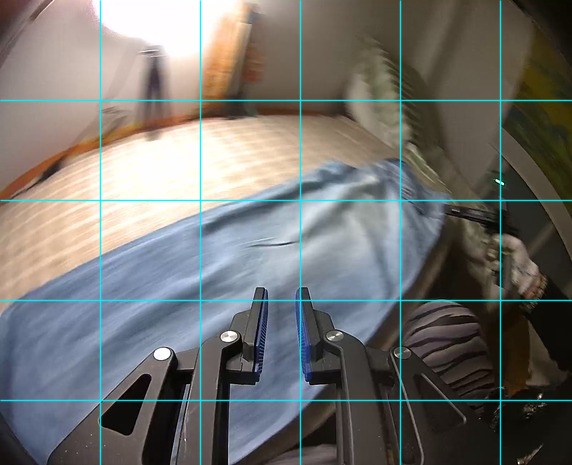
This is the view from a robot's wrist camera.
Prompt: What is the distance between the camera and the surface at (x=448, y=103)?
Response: about 93.9 centimetres

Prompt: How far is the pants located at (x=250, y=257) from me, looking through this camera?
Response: about 23.1 centimetres

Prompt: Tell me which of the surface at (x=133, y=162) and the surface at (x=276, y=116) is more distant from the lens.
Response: the surface at (x=276, y=116)

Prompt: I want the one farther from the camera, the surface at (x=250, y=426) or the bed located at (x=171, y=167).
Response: the bed located at (x=171, y=167)

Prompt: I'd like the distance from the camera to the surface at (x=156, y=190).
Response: about 27.0 centimetres

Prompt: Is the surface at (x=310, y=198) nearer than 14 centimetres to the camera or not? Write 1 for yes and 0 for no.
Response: 0

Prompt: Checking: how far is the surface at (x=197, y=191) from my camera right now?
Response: about 29.0 centimetres

